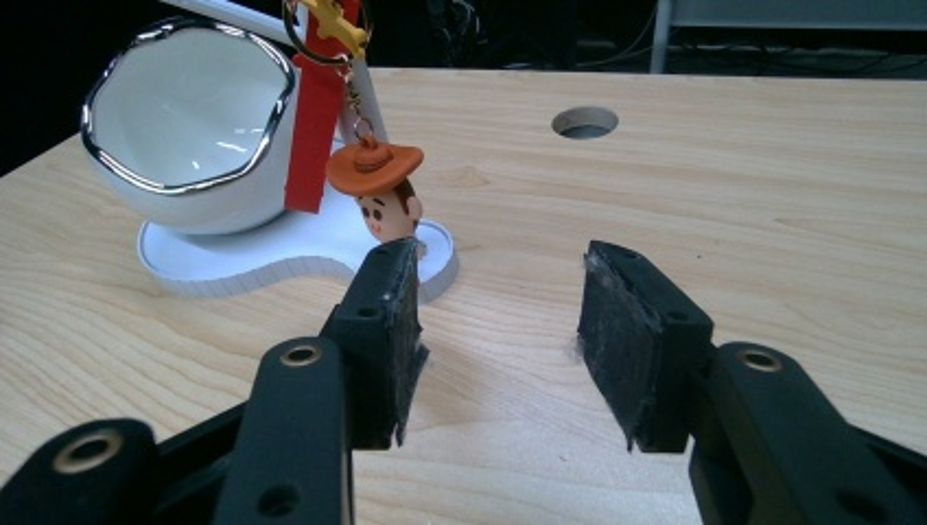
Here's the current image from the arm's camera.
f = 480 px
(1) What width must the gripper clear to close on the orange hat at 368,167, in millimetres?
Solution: 35 mm
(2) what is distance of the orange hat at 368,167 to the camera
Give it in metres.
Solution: 0.188 m
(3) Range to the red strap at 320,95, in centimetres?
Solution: 18.5 cm
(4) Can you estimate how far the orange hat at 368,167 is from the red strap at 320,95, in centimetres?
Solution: 3.3 cm
